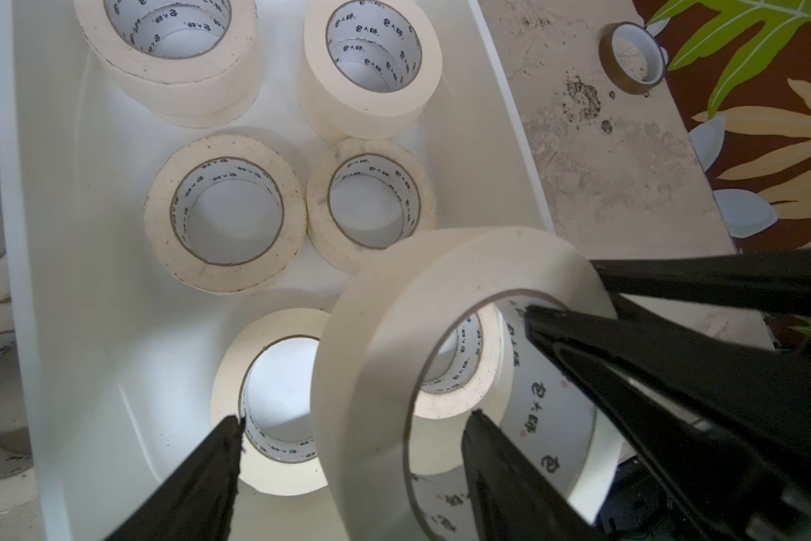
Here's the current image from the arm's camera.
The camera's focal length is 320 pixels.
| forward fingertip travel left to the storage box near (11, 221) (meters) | 0.09 |
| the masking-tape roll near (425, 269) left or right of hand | right |
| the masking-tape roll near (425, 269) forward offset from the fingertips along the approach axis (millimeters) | 13 |
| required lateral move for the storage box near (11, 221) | left |
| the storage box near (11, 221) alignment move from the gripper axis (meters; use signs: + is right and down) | (-0.18, -0.03) |
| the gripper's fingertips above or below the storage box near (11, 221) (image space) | below |
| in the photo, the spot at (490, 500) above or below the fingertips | below |
